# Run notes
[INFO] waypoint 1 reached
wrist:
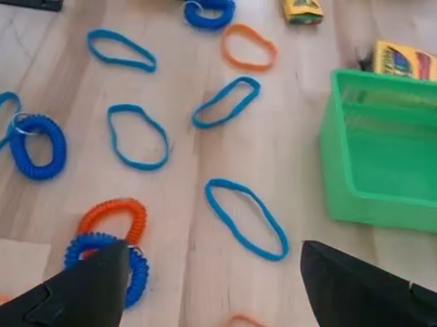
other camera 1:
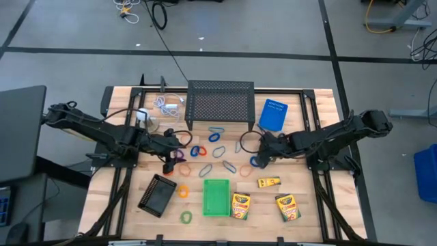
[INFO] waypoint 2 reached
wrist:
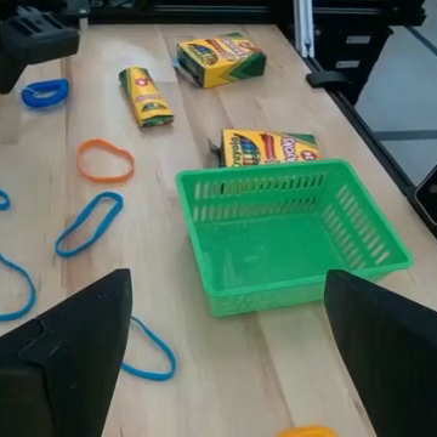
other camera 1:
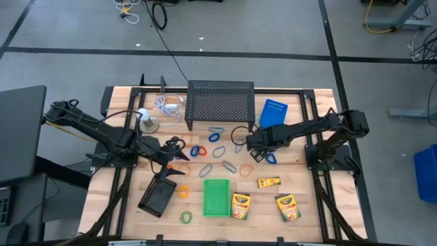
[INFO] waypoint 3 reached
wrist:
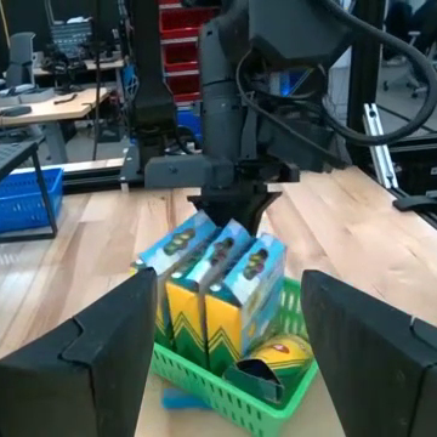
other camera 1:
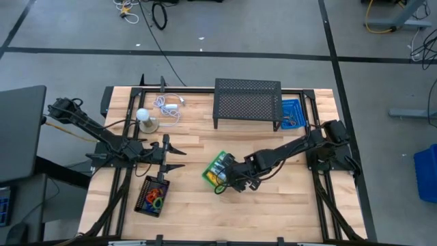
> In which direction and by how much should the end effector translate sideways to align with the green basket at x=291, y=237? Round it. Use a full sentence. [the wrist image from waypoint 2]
To be in line with the green basket at x=291, y=237, the fingertips should slide 7 cm to the right.
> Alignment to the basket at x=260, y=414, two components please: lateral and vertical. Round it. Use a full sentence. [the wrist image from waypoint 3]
To point right at the basket at x=260, y=414, I need to shift 3 cm to the right and 14 cm down.
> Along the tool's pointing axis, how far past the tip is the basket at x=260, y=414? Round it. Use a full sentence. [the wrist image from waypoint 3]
For the fingertips to be even with the basket at x=260, y=414, the arm must advance 9 cm.
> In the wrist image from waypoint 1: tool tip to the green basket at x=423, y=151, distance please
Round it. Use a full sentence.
The distance separating the green basket at x=423, y=151 from the fingertips is 28 cm.
